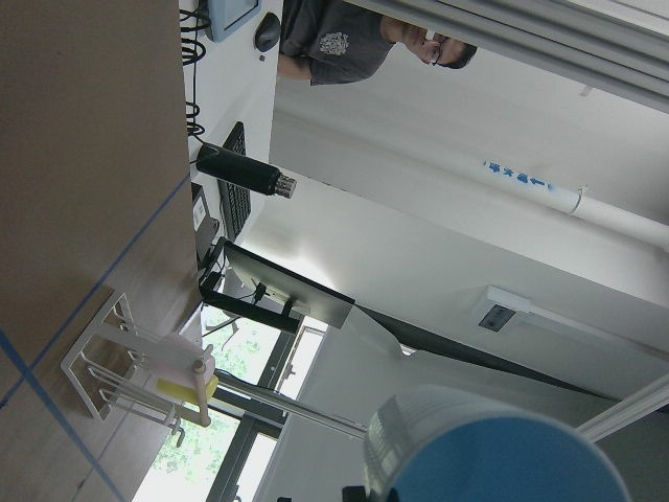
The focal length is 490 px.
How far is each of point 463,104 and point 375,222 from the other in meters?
0.83

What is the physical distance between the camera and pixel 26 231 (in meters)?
0.49

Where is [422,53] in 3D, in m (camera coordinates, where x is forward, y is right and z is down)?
(1.623, 0.293, -0.668)

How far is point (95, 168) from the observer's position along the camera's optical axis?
0.57 metres

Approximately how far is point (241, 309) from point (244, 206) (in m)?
0.40

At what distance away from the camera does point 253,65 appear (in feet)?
4.05

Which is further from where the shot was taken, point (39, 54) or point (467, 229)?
point (467, 229)

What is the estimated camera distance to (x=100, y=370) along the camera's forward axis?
0.71 metres

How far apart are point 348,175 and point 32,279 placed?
2.08 meters

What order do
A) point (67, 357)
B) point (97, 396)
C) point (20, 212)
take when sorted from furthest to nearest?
1. point (97, 396)
2. point (67, 357)
3. point (20, 212)

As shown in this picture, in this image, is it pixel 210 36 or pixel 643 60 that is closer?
pixel 643 60

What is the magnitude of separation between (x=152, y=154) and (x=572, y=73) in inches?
21.12

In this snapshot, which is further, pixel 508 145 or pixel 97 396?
pixel 508 145

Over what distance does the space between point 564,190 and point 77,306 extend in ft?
8.01

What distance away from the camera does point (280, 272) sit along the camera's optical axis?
1.06 meters

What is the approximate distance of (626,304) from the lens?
2443 millimetres

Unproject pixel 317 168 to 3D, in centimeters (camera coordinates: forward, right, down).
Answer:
(250.8, -9.2, -43.8)

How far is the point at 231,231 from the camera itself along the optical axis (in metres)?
1.51

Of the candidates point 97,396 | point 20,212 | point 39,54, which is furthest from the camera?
point 97,396

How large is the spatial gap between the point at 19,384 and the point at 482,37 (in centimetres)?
65.4

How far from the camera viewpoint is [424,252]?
2612mm

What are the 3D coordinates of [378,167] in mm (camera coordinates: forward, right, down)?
(2584, 233, -457)

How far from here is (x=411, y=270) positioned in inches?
108.73
